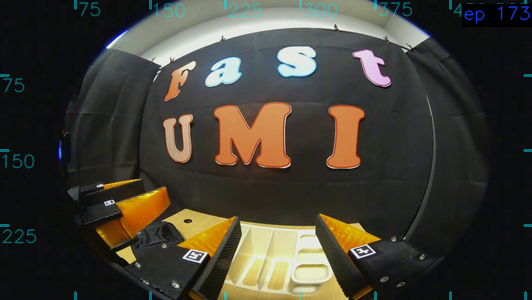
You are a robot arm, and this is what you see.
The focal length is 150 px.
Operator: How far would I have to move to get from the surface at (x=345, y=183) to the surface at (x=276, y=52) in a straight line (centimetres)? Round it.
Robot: 76
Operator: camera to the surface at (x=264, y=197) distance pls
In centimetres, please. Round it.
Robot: 66
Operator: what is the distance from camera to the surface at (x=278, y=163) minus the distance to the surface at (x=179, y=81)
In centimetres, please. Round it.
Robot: -13
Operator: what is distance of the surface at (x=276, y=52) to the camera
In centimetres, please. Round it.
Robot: 56
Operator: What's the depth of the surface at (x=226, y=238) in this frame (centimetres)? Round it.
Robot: 9
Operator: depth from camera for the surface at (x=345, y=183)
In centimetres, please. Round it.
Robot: 55
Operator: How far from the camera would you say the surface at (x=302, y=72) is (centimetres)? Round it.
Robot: 54
